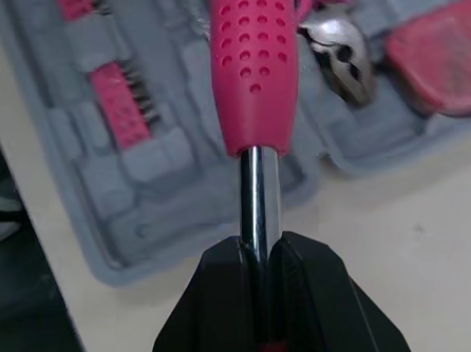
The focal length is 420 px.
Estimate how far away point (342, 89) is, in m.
0.212
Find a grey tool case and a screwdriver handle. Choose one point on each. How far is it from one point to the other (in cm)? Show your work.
Grey tool case: pixel (150, 203), depth ≈ 20.9 cm
Screwdriver handle: pixel (253, 26), depth ≈ 10.2 cm
Offset in the image plane ≈ 6.1 cm
Depth offset = 20.9 - 10.2 = 10.7 cm
Distance = sqrt(offset in the image plane^2 + depth offset^2) = sqrt(6.1^2 + 10.7^2) = 12.3 cm
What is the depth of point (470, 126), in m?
0.204
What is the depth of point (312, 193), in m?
0.200
